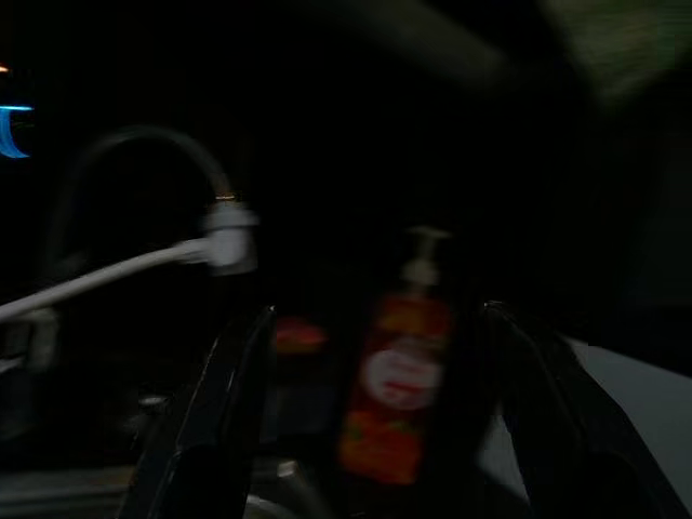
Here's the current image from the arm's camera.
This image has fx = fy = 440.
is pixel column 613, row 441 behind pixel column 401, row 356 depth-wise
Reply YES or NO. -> NO
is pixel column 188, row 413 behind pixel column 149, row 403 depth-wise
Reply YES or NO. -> NO
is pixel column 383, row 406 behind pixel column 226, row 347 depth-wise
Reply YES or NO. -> YES
